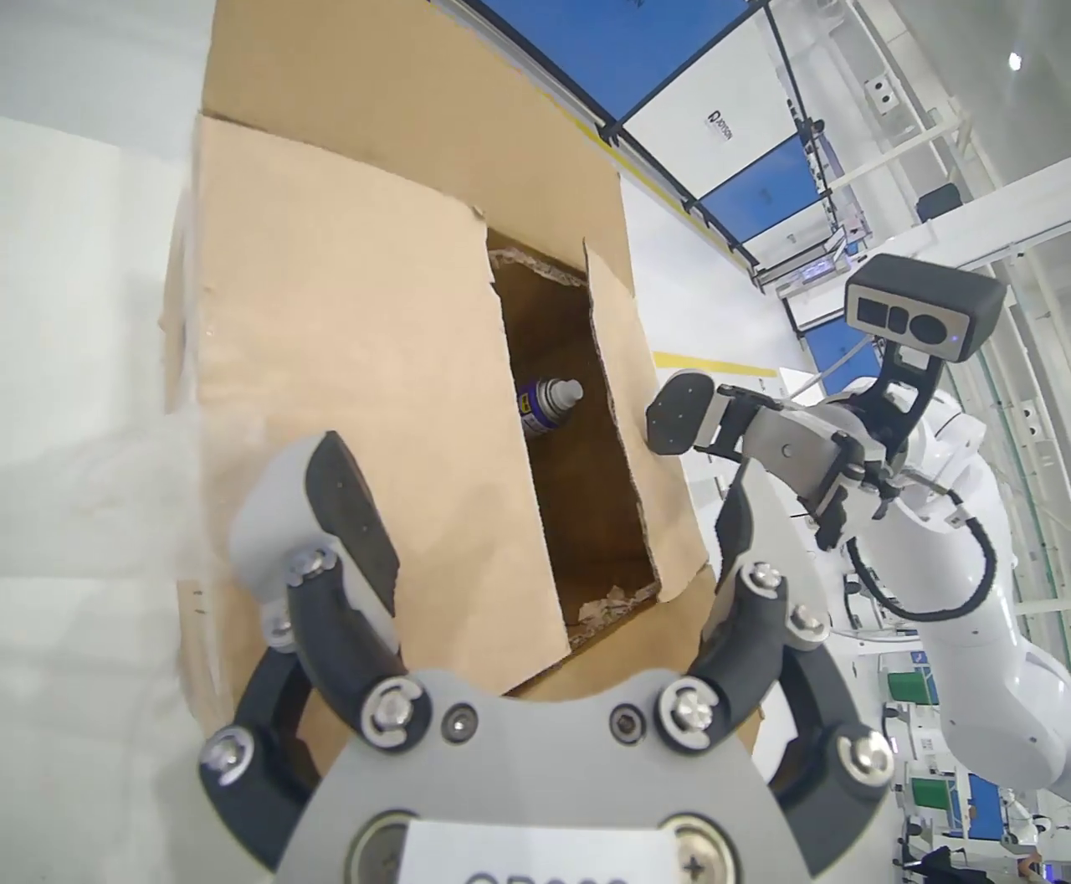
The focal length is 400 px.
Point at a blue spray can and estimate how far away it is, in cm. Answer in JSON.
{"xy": [545, 403], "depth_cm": 32.2}
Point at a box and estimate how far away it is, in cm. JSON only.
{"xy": [399, 238], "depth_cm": 17.7}
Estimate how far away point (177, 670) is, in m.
0.205
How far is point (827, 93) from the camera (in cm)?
415.8
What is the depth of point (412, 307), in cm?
17.5
